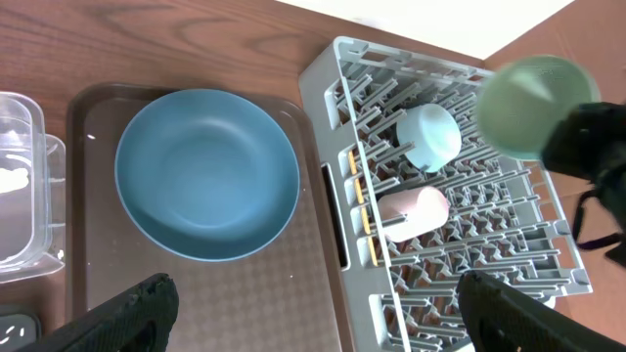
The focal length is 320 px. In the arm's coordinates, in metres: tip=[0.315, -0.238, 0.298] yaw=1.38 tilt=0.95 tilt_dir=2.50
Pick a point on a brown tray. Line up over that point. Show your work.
Brown tray: at (264, 299)
Where the gripper would land: (166, 294)
Offset right in the image ≈ 0.112 m
Offset up in the image ≈ -0.004 m
Image right, in the arm's axes = (cos(yaw), sin(yaw)) = (cos(1.38), sin(1.38)) = (0.190, 0.982)
Image up, in the arm's axes = (-sin(yaw), cos(yaw)) = (-0.982, 0.190)
Move = offset right × image right + offset up × image up = 0.112 × (0.190, 0.982) + (-0.004) × (-0.982, 0.190) = (0.025, 0.109) m
Target = tip + move = (0.315, -0.238) + (0.025, 0.109) = (0.340, -0.129) m
Distance to move = √(0.025² + 0.109²) = 0.112 m
Lined up to begin with (within 0.02 m)? 0.112 ≥ 0.02, so no
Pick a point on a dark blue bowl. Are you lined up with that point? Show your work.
Dark blue bowl: at (207, 175)
Where the gripper would land: (166, 294)
Offset right in the image ≈ 0.025 m
Offset up in the image ≈ 0.140 m
Image right, in the arm's axes = (cos(yaw), sin(yaw)) = (cos(1.38), sin(1.38)) = (0.190, 0.982)
Image up, in the arm's axes = (-sin(yaw), cos(yaw)) = (-0.982, 0.190)
Move = offset right × image right + offset up × image up = 0.025 × (0.190, 0.982) + 0.140 × (-0.982, 0.190) = (-0.133, 0.051) m
Target = tip + move = (0.315, -0.238) + (-0.133, 0.051) = (0.182, -0.187) m
Distance to move = √((-0.133)² + 0.051²) = 0.142 m
Lined up (within 0.02 m)? 0.142 ≥ 0.02, so no
